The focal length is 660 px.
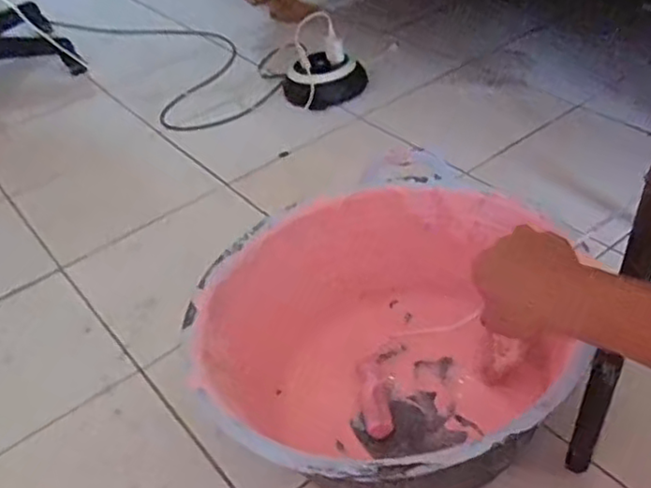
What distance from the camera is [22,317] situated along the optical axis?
1.081m

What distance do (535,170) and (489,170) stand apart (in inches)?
3.00

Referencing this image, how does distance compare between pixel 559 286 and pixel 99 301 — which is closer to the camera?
pixel 559 286

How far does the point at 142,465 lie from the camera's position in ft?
2.607

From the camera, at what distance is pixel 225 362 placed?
723 millimetres

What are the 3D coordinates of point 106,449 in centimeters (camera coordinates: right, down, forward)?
(-25.7, 24.6, 82.2)

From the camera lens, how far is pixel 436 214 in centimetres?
82.7

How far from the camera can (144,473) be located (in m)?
0.784

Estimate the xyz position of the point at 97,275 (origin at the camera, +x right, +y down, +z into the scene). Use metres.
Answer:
(-0.345, 0.053, 1.094)

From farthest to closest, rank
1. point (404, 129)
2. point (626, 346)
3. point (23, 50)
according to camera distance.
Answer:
point (23, 50)
point (404, 129)
point (626, 346)

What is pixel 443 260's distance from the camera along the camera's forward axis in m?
0.844

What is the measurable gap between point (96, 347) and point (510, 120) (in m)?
0.855

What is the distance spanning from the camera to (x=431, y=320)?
87.4 cm

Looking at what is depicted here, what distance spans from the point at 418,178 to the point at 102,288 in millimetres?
532

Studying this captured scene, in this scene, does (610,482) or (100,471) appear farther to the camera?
(100,471)

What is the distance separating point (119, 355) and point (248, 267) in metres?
0.301

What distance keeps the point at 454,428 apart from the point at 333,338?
0.196m

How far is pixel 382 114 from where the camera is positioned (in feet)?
4.401

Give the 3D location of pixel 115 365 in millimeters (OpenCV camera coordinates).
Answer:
(-286, 172, 968)

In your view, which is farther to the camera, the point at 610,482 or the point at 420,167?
the point at 420,167

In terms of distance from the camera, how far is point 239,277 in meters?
0.787

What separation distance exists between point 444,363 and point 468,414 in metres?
0.083

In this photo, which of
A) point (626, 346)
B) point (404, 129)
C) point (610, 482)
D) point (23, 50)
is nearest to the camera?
point (626, 346)
